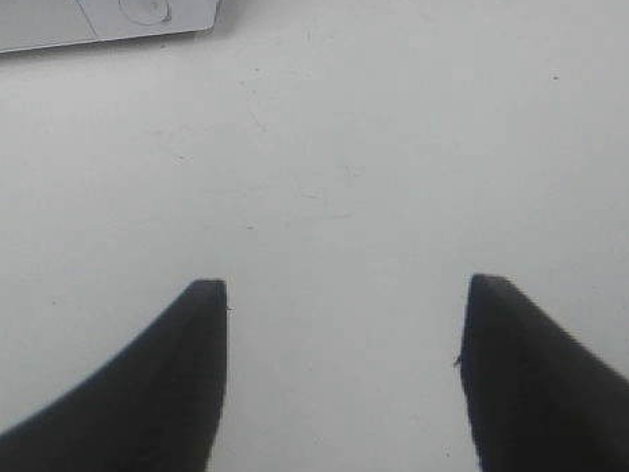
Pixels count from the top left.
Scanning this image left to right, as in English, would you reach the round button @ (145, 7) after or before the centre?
before

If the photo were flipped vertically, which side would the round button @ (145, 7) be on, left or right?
left

